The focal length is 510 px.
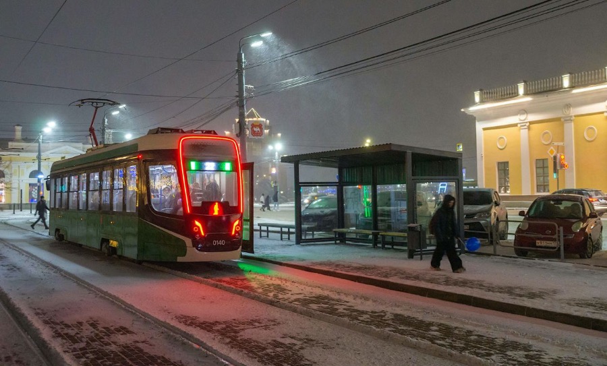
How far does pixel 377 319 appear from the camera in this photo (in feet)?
23.9

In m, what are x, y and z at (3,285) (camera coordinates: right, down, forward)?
(-6.12, 2.09, 10.36)

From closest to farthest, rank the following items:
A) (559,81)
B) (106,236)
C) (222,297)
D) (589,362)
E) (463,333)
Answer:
(589,362) < (463,333) < (222,297) < (106,236) < (559,81)

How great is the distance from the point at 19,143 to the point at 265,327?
7088cm

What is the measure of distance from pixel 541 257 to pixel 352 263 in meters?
5.23

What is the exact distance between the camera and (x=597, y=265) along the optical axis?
11.6 m

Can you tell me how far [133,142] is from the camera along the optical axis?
12.3 meters

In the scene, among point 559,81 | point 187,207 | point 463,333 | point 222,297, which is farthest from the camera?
point 559,81

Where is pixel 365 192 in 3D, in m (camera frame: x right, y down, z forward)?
(2.10, 0.32, 17.11)

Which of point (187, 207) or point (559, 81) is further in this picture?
point (559, 81)

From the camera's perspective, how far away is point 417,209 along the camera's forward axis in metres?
14.5

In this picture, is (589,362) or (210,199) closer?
(589,362)

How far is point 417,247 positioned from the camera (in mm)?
13016

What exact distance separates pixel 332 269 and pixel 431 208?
497cm

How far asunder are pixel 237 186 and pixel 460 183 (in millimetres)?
6300

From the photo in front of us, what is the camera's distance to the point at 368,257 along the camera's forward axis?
537 inches

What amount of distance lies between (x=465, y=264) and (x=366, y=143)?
2927cm

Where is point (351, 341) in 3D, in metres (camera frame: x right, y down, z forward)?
(0.59, 1.95, 6.25)

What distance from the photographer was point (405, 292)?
379 inches

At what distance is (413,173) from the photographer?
16.2m

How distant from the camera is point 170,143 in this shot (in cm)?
1142

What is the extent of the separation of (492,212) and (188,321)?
1246 cm
